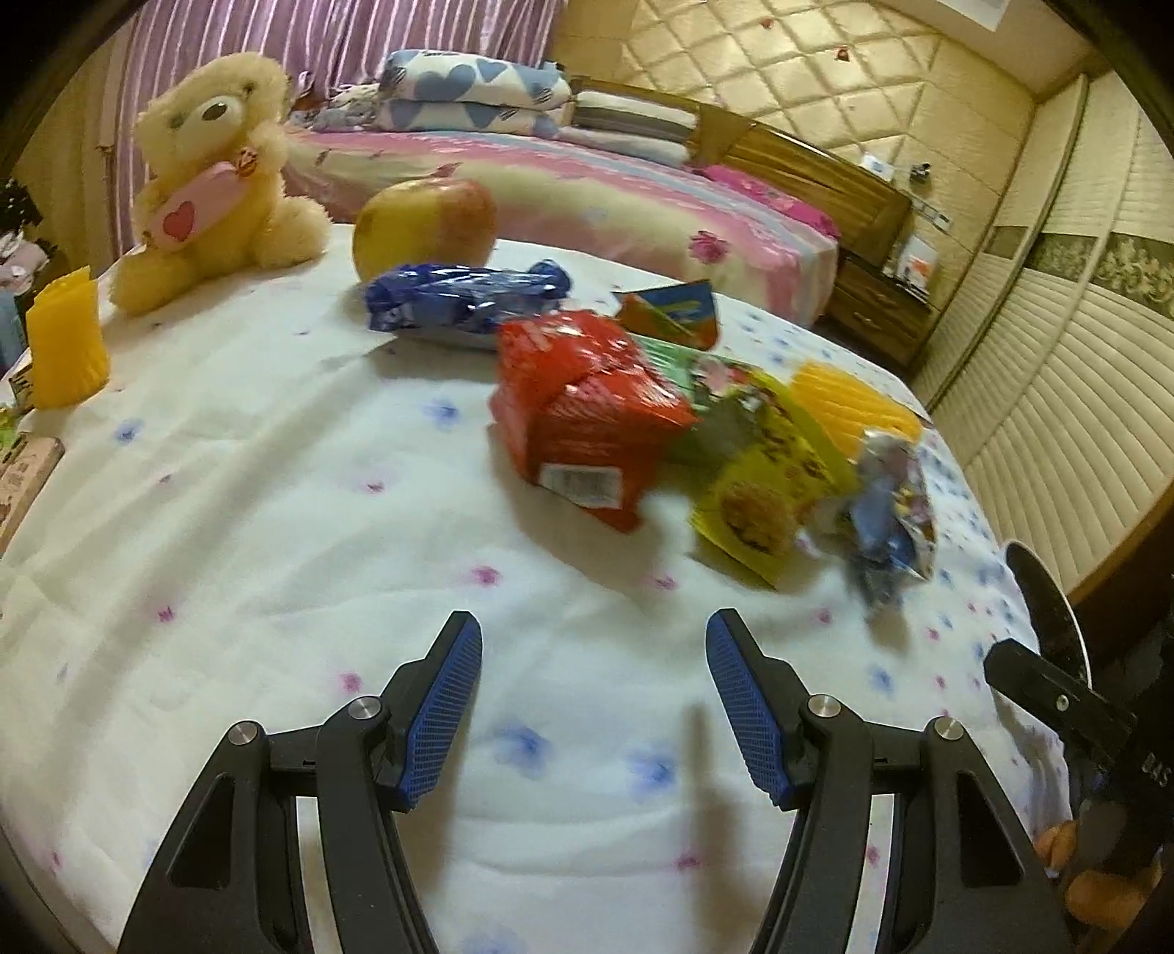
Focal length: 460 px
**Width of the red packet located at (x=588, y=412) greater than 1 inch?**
Yes

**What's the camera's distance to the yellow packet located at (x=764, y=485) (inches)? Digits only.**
6.1

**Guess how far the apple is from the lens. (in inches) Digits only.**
8.0

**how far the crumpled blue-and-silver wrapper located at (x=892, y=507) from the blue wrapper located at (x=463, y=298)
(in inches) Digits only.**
8.3

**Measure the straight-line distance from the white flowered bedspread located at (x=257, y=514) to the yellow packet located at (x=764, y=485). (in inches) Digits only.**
7.3

